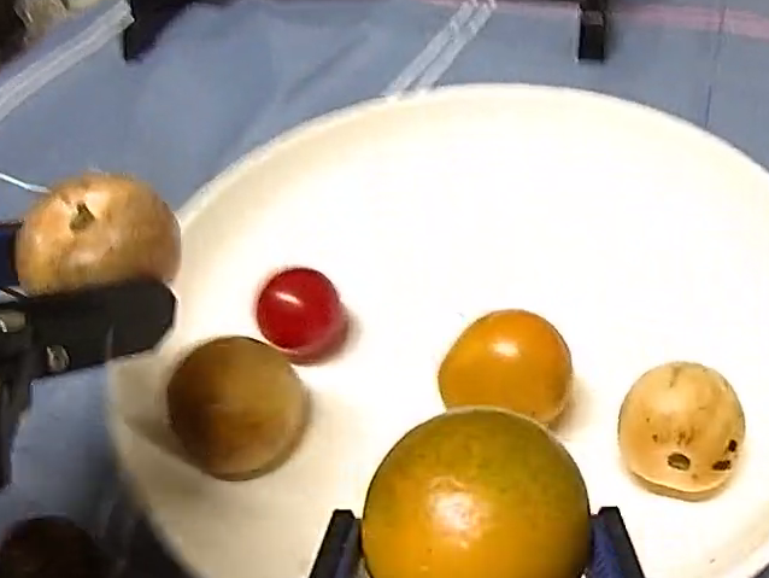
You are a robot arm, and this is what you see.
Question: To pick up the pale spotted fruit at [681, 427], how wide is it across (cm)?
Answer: roughly 3.7 centimeters

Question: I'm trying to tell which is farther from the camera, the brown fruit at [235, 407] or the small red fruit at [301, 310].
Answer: It's the small red fruit.

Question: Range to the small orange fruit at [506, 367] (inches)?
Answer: Maybe 8.4 inches.

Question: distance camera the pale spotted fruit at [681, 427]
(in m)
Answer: 0.197 meters, roughly.

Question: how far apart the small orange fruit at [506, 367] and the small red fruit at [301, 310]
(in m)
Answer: Close to 0.078 meters.

